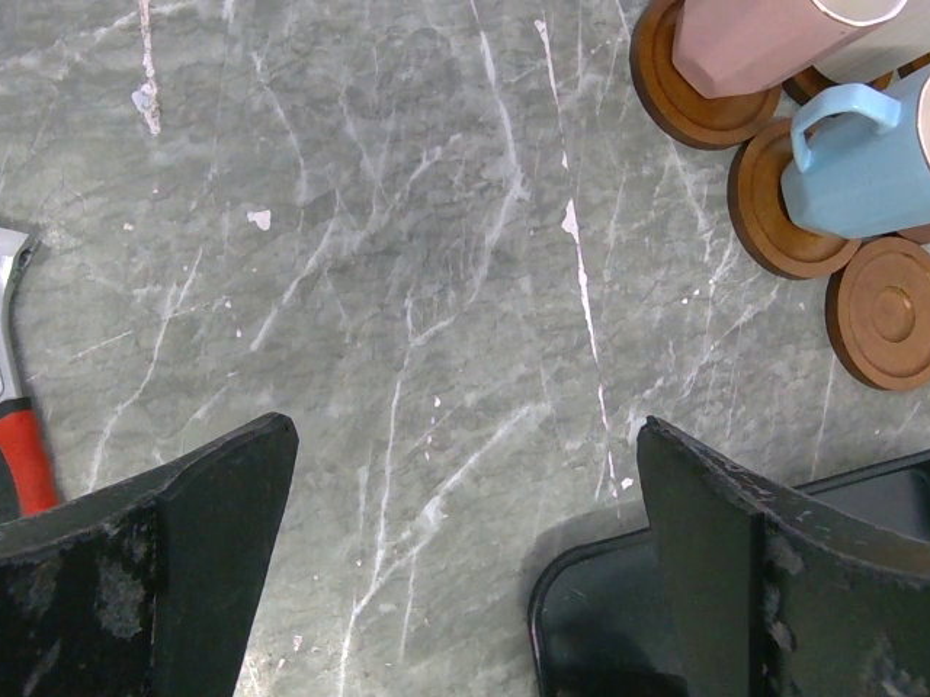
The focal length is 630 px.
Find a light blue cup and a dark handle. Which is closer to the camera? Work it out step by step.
Light blue cup: pixel (923, 159), depth ≈ 30.9 cm
Dark handle: pixel (7, 490), depth ≈ 27.8 cm
Comparison: 27.8 < 30.9
Answer: dark handle
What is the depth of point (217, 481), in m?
0.105
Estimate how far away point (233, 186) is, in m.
0.328
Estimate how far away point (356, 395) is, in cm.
34.1
